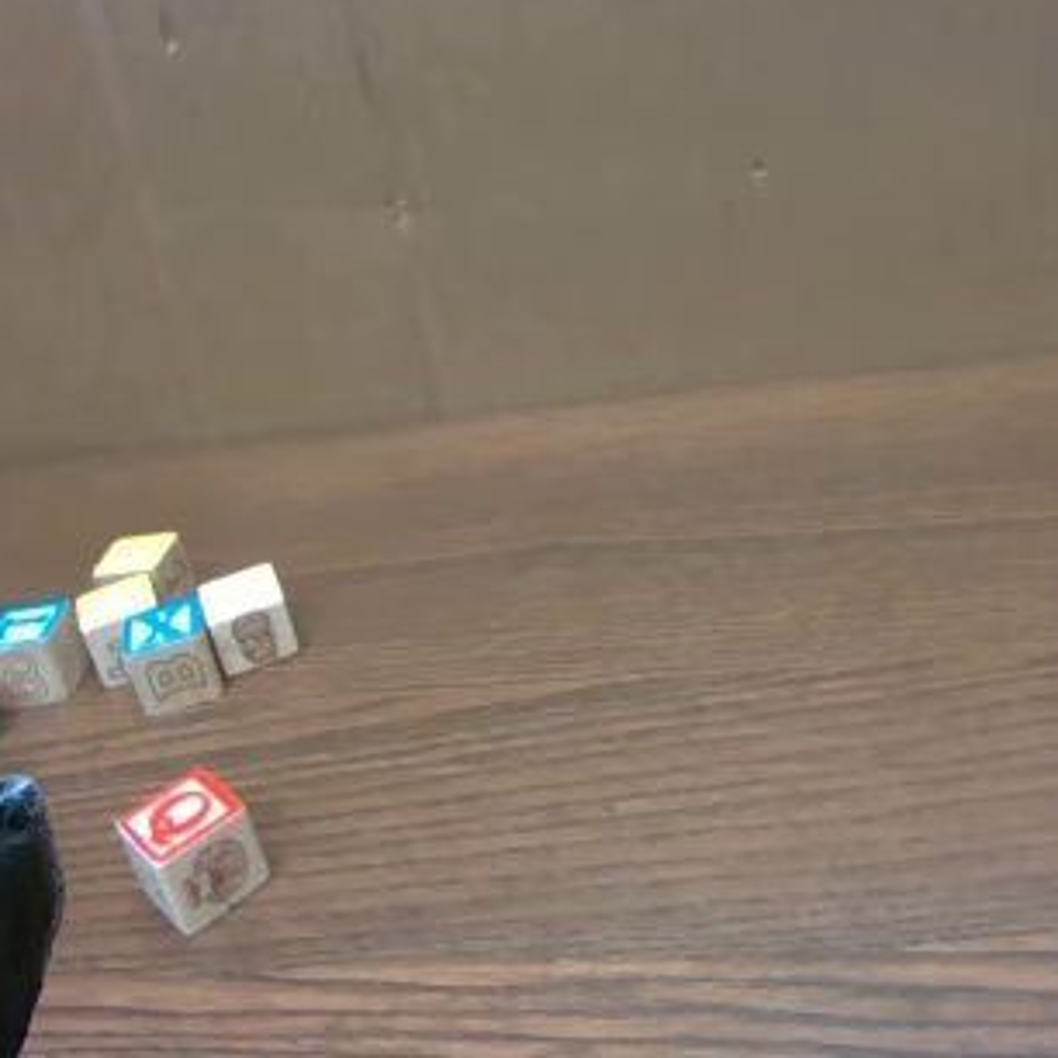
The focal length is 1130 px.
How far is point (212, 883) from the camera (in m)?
0.336
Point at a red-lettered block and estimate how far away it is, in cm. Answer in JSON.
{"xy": [191, 831], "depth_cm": 33.3}
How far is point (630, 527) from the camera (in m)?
0.513
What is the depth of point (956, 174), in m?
0.576
